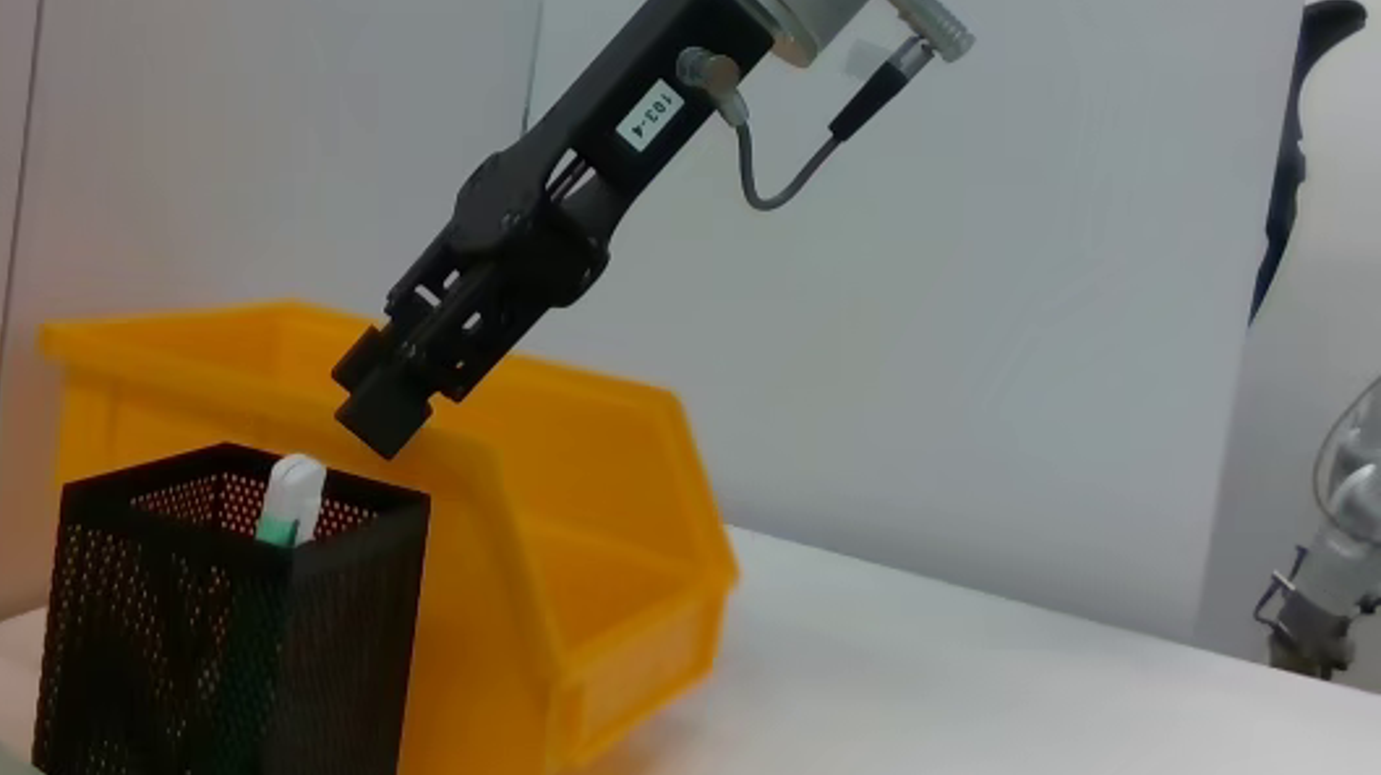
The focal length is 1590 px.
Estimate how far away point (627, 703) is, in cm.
51.2
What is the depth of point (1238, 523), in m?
2.427
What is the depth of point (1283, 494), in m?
2.400
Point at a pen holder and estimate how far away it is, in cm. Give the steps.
Position in the image: (233, 656)
Edges: (48, 620), (408, 663)
Span in pixels = √((408 − 48)² + (663 − 620)²) = 363 px
Physical span ≈ 9.7 cm
Depth = focal length × physical span / span in pixels = 1590 × 9.7 / 363 = 42.5 cm
